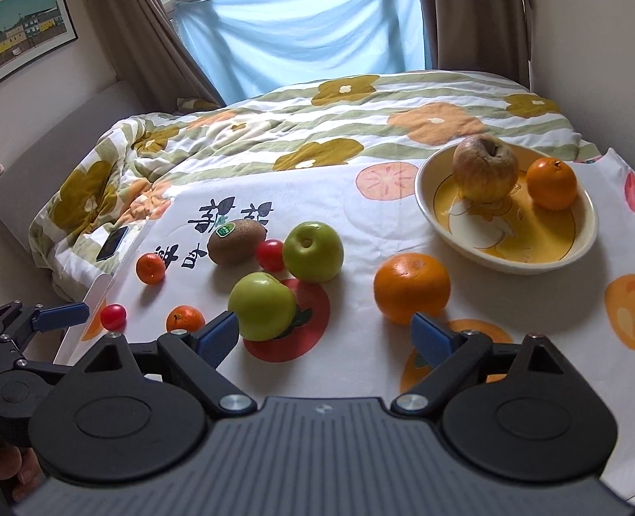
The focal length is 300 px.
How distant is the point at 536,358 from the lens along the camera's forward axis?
73 millimetres

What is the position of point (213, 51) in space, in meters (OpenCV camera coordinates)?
(-0.587, -1.138, 1.313)

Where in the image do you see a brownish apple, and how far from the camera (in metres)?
(485, 167), 0.233 metres

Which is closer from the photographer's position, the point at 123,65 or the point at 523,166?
the point at 523,166

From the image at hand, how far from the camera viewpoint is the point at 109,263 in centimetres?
68.5

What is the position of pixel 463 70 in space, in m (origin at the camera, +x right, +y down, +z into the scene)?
(0.694, -0.879, 1.096)

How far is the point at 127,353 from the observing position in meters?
0.072

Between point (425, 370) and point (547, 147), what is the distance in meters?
0.729

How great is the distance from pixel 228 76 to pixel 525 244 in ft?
5.636

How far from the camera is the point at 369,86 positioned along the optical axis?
3.305ft

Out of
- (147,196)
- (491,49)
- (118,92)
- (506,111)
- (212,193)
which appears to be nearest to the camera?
(212,193)

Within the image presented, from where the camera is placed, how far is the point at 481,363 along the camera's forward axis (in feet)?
0.249

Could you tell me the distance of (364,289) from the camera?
255 millimetres

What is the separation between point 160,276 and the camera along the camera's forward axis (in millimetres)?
317

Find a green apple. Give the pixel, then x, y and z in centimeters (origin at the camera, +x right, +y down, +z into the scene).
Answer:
(262, 306), at (-4.0, 3.6, 21.6)

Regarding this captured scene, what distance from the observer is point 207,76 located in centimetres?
142.7

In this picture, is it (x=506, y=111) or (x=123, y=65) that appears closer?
(x=506, y=111)

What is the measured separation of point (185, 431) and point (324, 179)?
0.360 meters

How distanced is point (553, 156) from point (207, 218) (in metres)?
0.778

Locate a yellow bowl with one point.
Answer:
(500, 259)

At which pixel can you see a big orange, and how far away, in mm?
[411,289], 198 mm
